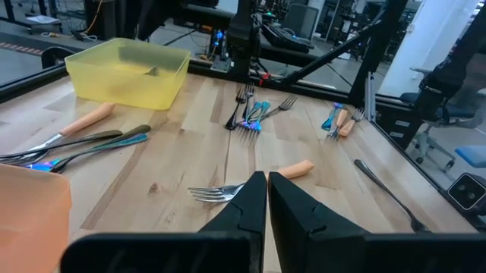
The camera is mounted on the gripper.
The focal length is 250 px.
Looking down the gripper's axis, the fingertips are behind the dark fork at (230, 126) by 35.2 cm.
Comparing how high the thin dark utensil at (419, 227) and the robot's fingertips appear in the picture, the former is lower.
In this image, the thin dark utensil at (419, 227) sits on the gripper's right.
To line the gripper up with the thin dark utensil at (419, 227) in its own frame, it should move 22.3 cm to the right and 16.8 cm down.
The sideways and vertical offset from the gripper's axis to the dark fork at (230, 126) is 3.9 cm to the left and 8.2 cm down.
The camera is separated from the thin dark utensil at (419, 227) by 32.6 cm.
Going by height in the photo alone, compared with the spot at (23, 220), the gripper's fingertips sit higher.
